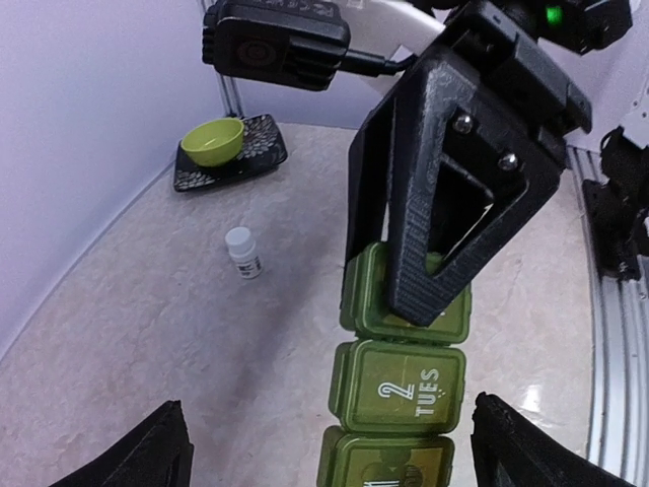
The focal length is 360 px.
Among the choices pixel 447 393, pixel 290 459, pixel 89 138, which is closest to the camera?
pixel 447 393

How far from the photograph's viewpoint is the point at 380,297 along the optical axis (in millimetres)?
101

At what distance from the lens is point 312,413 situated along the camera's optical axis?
304mm

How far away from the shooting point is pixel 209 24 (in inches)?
4.22

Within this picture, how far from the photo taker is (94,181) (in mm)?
517

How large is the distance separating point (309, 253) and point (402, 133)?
34.2 centimetres

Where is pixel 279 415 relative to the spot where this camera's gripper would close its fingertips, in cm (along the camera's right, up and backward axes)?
(-4.4, -10.8, -21.0)

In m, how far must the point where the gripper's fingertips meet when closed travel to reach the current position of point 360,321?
0.031

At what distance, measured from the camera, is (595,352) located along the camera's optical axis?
29.5cm

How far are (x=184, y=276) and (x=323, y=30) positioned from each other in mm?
392

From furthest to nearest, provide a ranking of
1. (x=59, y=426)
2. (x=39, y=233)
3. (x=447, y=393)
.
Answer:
(x=39, y=233) > (x=59, y=426) > (x=447, y=393)

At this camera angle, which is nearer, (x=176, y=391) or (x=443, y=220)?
(x=443, y=220)

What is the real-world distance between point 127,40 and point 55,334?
0.492 meters

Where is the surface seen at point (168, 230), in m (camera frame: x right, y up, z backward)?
(-0.236, 0.020, -0.505)

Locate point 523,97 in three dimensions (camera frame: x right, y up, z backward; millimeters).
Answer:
(67, 49, -102)

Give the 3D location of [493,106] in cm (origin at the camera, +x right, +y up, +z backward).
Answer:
(5.5, 4.6, -10.4)

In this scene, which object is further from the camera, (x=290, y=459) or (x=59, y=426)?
(x=59, y=426)

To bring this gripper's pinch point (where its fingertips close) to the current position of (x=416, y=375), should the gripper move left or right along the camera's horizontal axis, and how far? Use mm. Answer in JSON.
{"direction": "right", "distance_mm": 25}

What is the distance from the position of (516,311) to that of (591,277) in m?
0.128

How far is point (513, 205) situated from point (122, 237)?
556 mm

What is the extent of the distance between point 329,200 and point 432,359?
1.374ft

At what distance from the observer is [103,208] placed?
1.790ft

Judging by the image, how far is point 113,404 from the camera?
31.7 cm

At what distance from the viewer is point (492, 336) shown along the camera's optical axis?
1.094 ft

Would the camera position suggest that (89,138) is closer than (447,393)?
No

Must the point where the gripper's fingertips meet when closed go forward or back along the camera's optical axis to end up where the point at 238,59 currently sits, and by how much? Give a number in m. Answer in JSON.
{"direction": "forward", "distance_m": 0.027}

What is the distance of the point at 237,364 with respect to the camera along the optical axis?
34.6 centimetres
